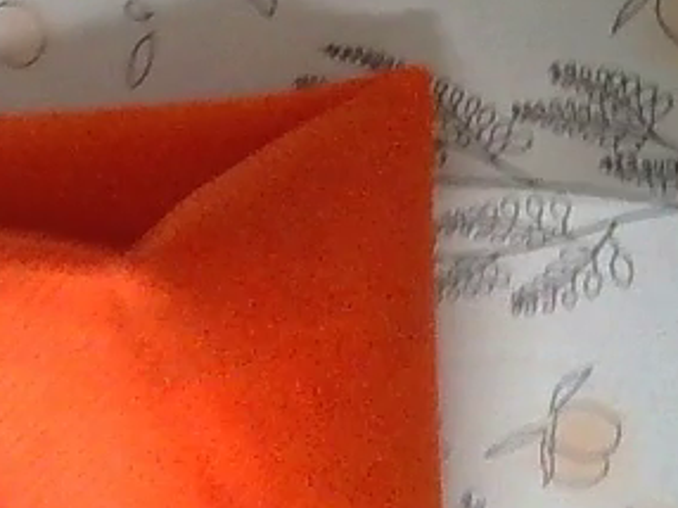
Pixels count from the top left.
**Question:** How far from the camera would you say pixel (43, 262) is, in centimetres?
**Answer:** approximately 10.5 centimetres

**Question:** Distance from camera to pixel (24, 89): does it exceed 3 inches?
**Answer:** yes

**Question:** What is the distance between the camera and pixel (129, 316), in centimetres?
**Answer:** approximately 10.5 centimetres

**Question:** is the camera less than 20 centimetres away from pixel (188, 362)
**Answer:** yes

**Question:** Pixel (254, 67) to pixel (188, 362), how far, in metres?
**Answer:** approximately 0.042 metres

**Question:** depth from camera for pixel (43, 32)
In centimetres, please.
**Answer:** approximately 12.5 centimetres

